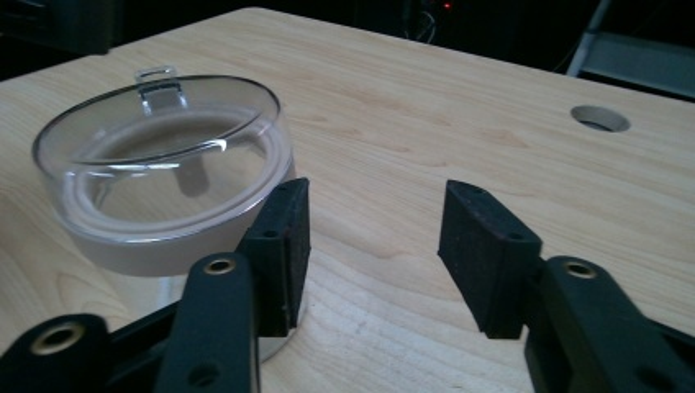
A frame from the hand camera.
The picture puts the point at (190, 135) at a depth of 0.15 metres.
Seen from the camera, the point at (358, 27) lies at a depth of 1.43 metres.
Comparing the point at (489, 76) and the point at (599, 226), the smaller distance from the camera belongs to the point at (599, 226).
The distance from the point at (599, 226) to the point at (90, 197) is 0.27 metres.
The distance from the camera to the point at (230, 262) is 0.07 metres.
